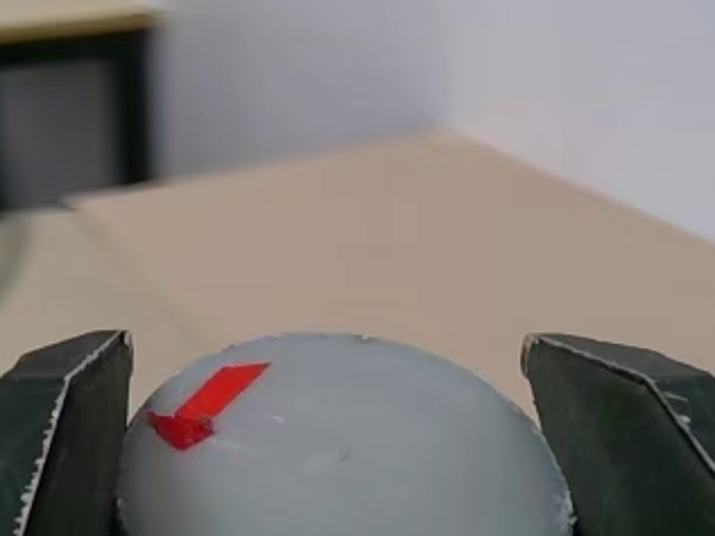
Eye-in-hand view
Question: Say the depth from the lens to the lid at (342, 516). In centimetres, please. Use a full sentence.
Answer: Looking through the camera, the lid at (342, 516) is about 8.5 cm away.

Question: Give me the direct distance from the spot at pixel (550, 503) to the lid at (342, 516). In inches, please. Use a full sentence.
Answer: The spot at pixel (550, 503) and the lid at (342, 516) sit about 0.8 in from each other.

